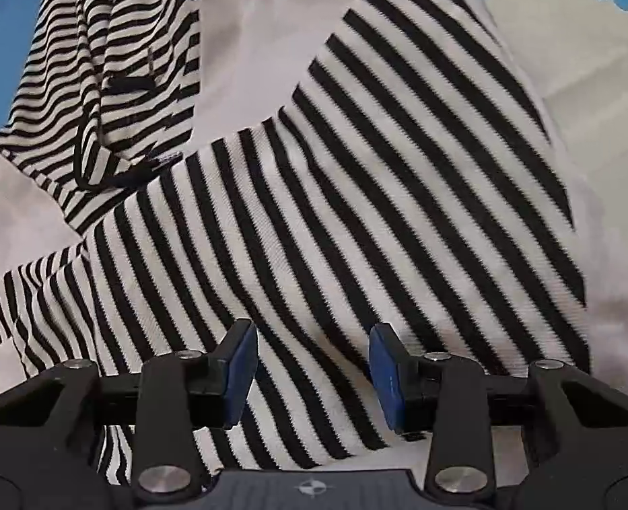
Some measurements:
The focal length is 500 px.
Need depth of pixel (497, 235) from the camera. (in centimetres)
Depth: 19.7 cm.

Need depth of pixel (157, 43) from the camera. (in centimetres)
Depth: 32.4 cm.

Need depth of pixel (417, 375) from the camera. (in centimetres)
Depth: 9.8 cm.

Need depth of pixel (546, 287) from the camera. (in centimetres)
Depth: 18.4 cm.

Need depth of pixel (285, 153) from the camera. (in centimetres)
Depth: 25.0 cm.

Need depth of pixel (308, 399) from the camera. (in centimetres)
Depth: 21.9 cm.

